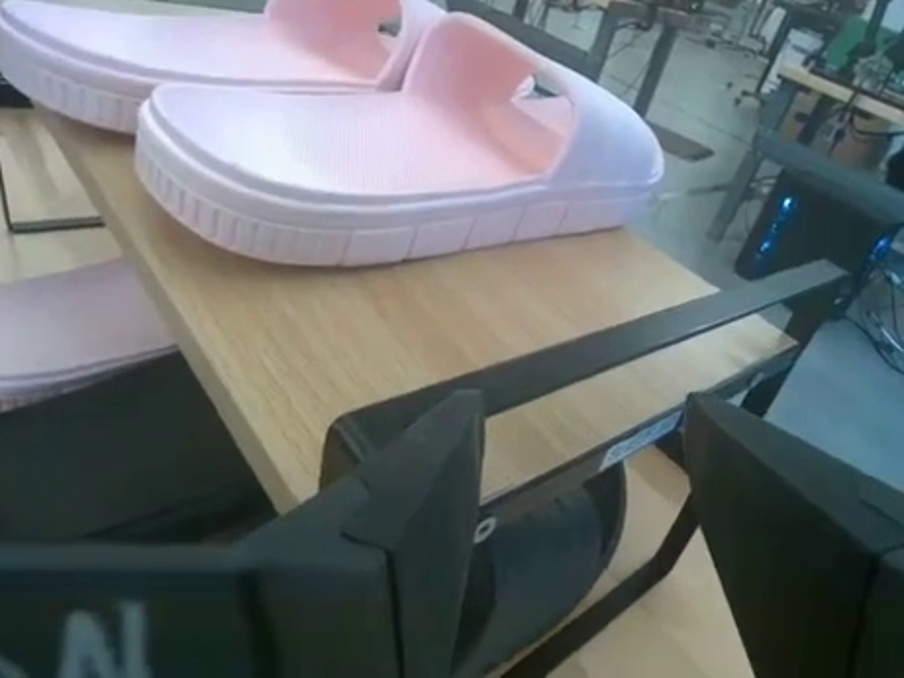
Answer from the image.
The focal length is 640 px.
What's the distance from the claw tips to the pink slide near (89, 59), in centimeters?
22.7

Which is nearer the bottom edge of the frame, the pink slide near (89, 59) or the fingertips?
the fingertips

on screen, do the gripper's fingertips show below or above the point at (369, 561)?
above

